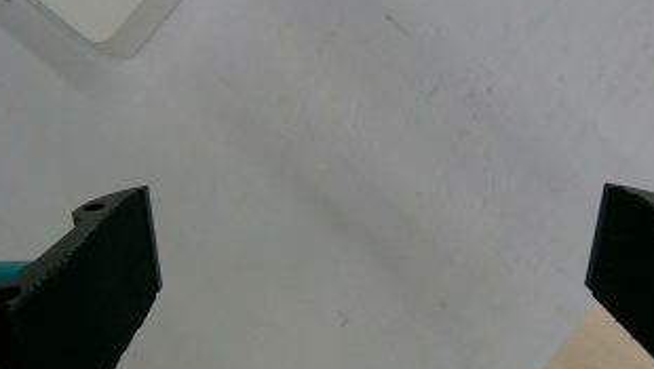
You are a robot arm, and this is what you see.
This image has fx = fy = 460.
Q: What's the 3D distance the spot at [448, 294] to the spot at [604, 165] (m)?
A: 0.109 m
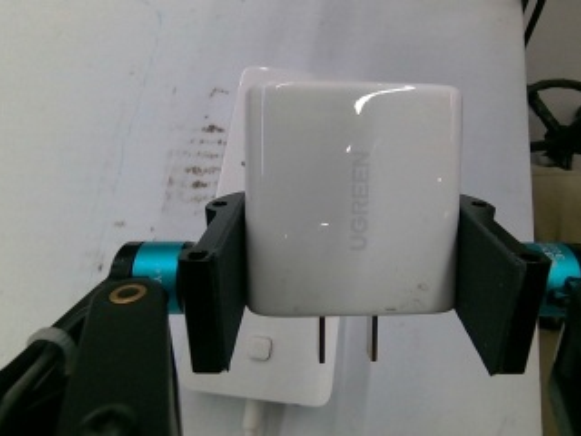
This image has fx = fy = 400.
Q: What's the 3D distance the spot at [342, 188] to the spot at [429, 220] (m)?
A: 0.021 m
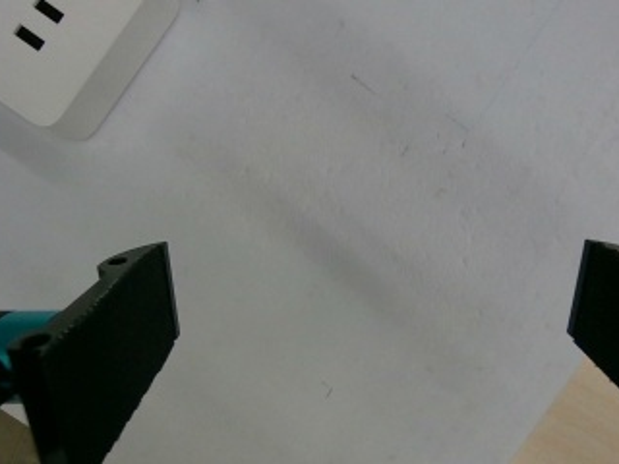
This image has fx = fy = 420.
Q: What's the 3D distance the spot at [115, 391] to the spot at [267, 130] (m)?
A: 0.155 m
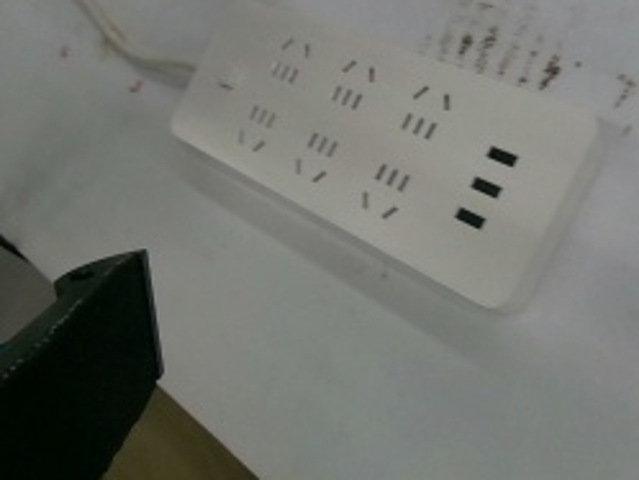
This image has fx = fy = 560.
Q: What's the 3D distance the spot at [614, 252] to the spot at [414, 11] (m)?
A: 0.159 m
